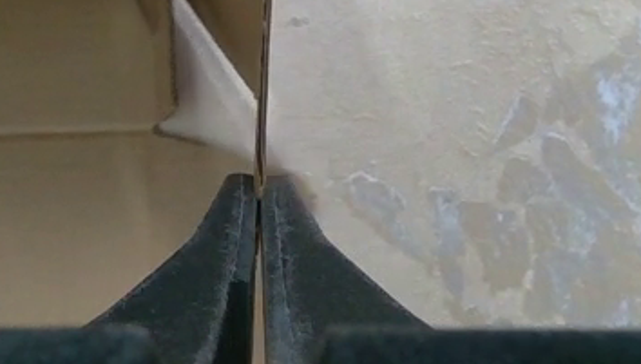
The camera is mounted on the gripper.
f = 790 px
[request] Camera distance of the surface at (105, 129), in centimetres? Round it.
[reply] 23
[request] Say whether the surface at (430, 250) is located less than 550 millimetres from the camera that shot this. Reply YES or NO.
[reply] YES
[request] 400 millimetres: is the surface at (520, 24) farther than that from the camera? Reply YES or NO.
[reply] NO
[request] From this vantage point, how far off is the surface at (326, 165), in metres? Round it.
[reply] 0.25
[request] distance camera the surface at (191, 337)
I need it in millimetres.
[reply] 75
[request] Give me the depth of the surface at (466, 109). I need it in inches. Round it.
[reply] 10
